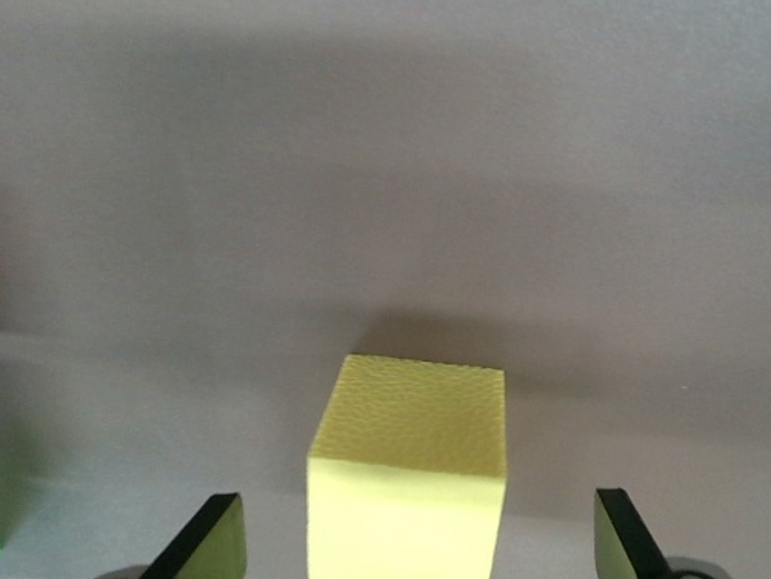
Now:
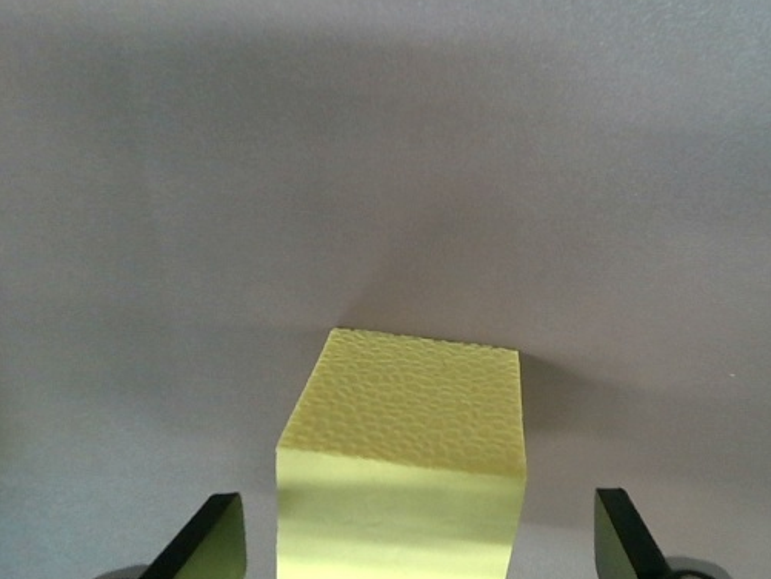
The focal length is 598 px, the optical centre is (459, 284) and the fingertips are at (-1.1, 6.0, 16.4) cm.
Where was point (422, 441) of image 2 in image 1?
[423, 450]
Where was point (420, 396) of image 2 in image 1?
[421, 412]
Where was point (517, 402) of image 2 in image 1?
[501, 415]
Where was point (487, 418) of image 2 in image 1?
[476, 429]
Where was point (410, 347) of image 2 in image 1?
[412, 369]
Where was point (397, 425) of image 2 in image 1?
[403, 437]
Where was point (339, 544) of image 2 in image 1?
[358, 534]
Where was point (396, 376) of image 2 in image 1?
[401, 395]
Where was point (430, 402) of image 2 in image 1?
[429, 417]
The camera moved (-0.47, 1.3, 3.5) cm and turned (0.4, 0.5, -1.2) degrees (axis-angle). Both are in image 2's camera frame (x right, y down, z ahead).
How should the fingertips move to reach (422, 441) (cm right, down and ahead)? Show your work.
Same point in image 1: (423, 450)
Lens distortion: small
Corrected for the turn = (423, 450) rotated by (-0.4, -0.5, 1.2) degrees = (414, 454)
Parallax in y = 454 − 441 = 13 px
Pixels from centre = 454 − 284 = 170 px
Depth = (focal length × move down − pixels from centre × move ahead) ÷ parallax = (598 × 1.3 − 170 × 3.5) ÷ 13 = (777.4 − 595) ÷ 13 = 182.4 ÷ 13 = 14.0 cm
Right of the camera = (x − centre x) × depth ÷ focal length = (422 − 459) × 14.0 ÷ 598 = -0.9 cm
Down from the camera = (y − centre y) × depth ÷ focal length = (441 − 284) × 14.0 ÷ 598 = 3.7 cm
From the fingertips = (right, down, depth) − fingertips = (-0.9, 3.7, 14.0) − (-1.1, 6.0, 16.4) = (0.2, -2.3, -2.4) cm
Between the fingers? no
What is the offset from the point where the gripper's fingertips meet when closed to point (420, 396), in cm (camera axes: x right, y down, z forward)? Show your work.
Same point in image 1: (421, 412)
Lens distortion: small
Corrected for the turn = (421, 412) rotated by (-0.4, -0.5, 1.2) degrees = (413, 416)
Parallax in y = 416 − 396 = 20 px
Pixels from centre = 416 − 284 = 132 px
Depth = (focal length × move down − pixels from centre × move ahead) ÷ parallax = (598 × 1.3 − 132 × 3.5) ÷ 20 = (777.4 − 462) ÷ 20 = 315.4 ÷ 20 = 15.8 cm
Right of the camera = (x − centre x) × depth ÷ focal length = (420 − 459) × 15.8 ÷ 598 = -1.0 cm
Down from the camera = (y − centre y) × depth ÷ focal length = (396 − 284) × 15.8 ÷ 598 = 3.0 cm
From the fingertips = (right, down, depth) − fingertips = (-1.0, 3.0, 15.8) − (-1.1, 6.0, 16.4) = (0.1, -3.0, -0.6) cm
Between the fingers? no
